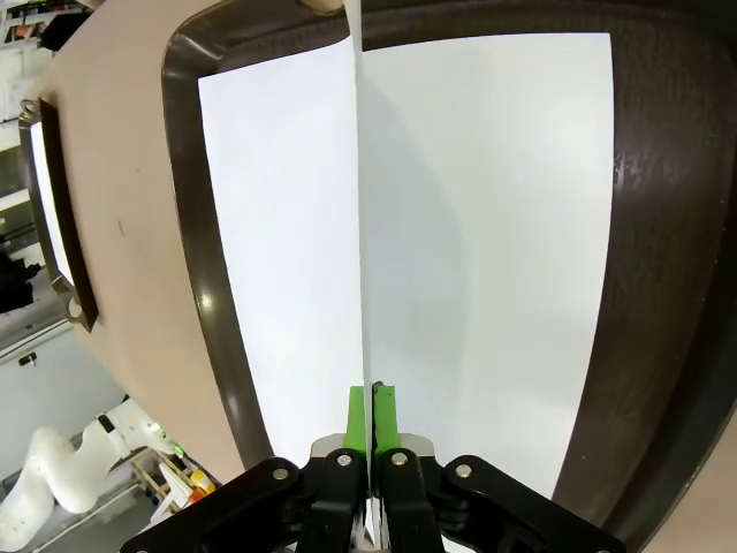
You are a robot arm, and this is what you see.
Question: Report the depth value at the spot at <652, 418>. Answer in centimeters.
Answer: 13.2

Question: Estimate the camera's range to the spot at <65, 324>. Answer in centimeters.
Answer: 356.7

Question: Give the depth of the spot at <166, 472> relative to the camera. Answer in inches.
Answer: 46.2

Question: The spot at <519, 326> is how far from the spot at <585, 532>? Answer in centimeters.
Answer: 9.0

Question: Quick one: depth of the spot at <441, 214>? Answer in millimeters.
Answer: 159

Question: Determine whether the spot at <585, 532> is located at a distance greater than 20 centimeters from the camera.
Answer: No.

